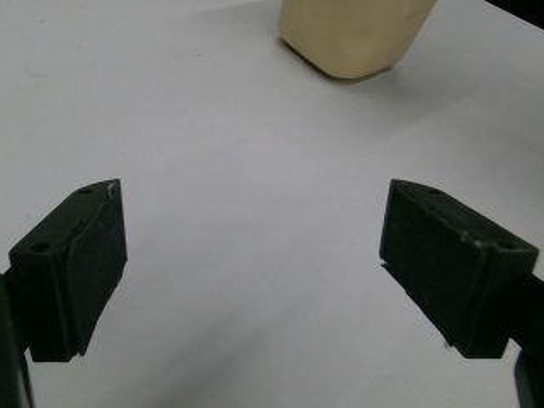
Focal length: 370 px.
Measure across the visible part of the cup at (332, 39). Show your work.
Real size ≈ 9.4 cm
Edges: (283, 39), (413, 39)
Apparent size = 413 − 283 = 130 px
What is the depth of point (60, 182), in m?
0.173
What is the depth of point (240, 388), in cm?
13.1
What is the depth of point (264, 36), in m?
0.297
